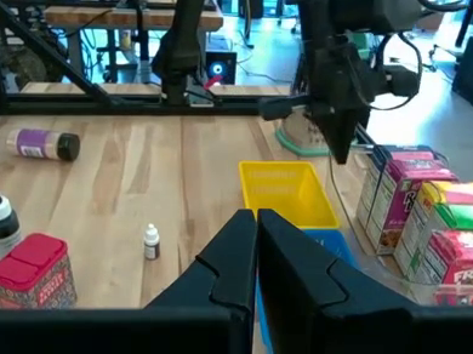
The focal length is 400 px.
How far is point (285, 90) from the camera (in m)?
0.98
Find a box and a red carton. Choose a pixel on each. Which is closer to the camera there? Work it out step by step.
Box: at (406, 172), depth ≈ 46.1 cm
Red carton: at (32, 280), depth ≈ 35.5 cm
Comparison: 35.5 < 46.1
Closer: red carton
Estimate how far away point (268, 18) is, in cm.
452.8
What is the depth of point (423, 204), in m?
0.44
